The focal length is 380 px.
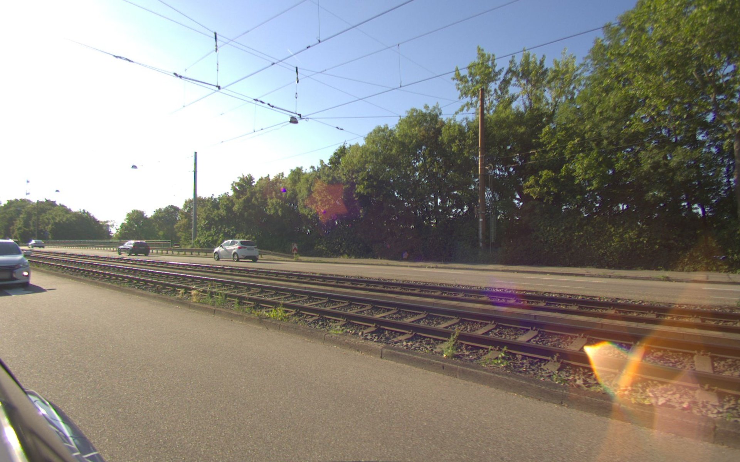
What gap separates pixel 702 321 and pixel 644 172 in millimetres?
15823

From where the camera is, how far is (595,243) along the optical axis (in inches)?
844

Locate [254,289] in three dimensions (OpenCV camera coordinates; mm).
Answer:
(-3117, 1664, 10927)

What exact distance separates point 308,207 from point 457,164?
13.5 m

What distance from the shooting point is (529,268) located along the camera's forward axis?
69.8 ft

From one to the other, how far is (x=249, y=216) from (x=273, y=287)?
98.9 feet

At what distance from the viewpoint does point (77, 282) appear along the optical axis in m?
13.2

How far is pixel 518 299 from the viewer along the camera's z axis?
361 inches

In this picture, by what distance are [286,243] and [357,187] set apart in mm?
11654

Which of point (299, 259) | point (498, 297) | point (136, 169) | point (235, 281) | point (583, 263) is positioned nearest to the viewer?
point (498, 297)

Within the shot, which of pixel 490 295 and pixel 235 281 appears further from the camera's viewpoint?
pixel 235 281

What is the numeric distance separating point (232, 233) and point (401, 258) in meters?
21.6

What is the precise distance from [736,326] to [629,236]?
52.6 feet

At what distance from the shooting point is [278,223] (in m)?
39.0

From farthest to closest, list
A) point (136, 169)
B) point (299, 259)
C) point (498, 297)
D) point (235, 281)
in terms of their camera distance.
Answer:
point (136, 169), point (299, 259), point (235, 281), point (498, 297)

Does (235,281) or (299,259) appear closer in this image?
(235,281)

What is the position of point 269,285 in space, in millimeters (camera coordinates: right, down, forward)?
(-2807, 1605, 11444)

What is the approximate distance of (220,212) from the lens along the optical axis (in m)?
42.3

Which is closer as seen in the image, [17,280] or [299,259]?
[17,280]

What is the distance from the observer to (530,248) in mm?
23646

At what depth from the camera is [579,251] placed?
21.9 metres

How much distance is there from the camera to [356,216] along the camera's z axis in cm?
3074

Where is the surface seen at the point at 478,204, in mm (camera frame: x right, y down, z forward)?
(8378, -1808, 28179)
